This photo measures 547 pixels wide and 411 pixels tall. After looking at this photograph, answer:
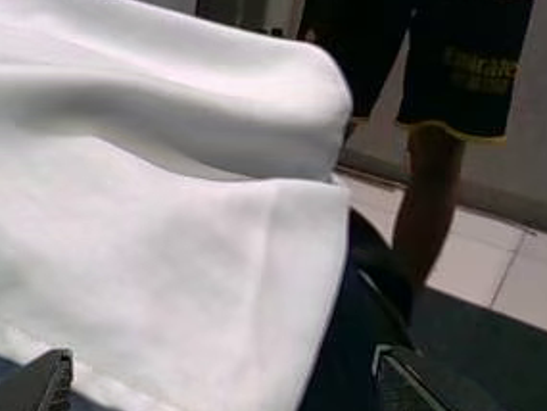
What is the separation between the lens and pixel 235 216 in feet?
0.72

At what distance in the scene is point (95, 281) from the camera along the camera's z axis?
0.628 feet

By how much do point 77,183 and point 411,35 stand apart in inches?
39.06

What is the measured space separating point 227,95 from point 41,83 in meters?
0.08

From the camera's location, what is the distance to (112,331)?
18.2cm

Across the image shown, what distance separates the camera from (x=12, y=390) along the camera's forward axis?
9.3 cm

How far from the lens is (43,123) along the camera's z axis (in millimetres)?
211

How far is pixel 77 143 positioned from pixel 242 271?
0.06 m

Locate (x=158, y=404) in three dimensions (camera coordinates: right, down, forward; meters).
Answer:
(-0.026, 0.046, 0.176)

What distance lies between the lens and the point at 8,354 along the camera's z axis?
0.526ft

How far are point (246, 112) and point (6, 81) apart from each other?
9.2 centimetres

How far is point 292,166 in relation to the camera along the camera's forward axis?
27.6cm

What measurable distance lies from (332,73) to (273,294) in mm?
130

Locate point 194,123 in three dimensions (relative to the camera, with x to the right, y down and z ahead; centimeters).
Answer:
(-2.6, -2.7, 25.7)

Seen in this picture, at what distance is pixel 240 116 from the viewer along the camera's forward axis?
0.27 m

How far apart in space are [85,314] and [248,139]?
113mm

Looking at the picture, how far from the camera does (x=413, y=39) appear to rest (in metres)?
1.15

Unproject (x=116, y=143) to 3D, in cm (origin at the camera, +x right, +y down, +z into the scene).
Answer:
(-4.7, -1.9, 23.0)
